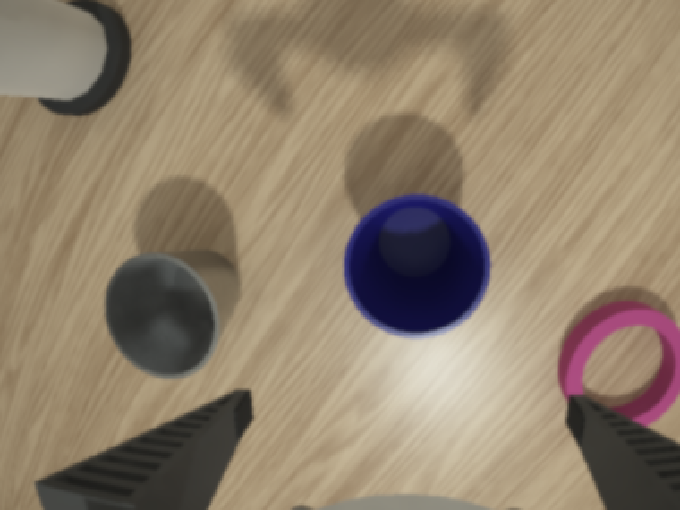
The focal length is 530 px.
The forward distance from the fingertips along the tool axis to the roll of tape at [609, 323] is 18.5 centimetres.
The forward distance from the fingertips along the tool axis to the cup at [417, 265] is 20.2 centimetres.
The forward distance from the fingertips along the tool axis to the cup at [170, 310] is 18.7 centimetres.
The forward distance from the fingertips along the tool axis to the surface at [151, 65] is 20.2 centimetres.
